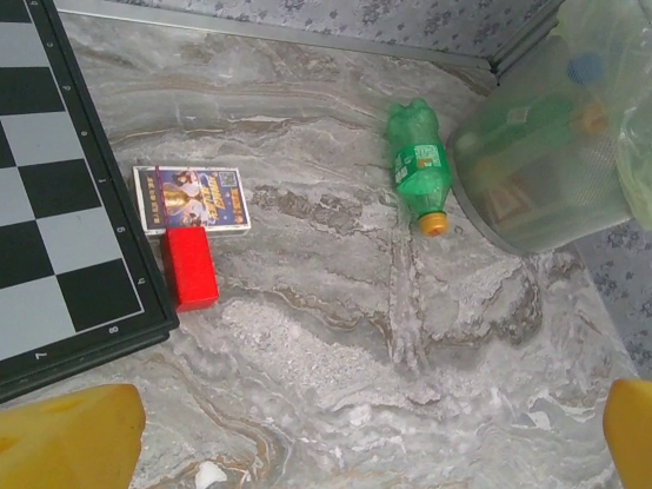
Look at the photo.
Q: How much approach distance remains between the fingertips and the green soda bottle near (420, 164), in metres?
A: 0.414 metres
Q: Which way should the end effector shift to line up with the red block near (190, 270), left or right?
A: left
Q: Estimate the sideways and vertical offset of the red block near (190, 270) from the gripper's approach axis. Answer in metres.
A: left 0.135 metres; down 0.101 metres
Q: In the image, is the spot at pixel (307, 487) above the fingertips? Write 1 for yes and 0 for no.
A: 0
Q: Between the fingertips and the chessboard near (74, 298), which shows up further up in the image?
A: the chessboard near (74, 298)
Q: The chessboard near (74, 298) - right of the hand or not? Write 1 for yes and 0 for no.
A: 0
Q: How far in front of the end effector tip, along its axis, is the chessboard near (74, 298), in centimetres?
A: 17.2 centimetres
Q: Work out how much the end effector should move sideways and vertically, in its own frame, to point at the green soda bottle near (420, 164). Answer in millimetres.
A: right 54 millimetres; down 74 millimetres
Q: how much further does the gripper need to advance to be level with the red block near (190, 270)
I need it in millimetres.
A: 230 millimetres
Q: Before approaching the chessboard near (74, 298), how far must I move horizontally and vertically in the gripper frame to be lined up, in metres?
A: left 0.186 metres; down 0.089 metres
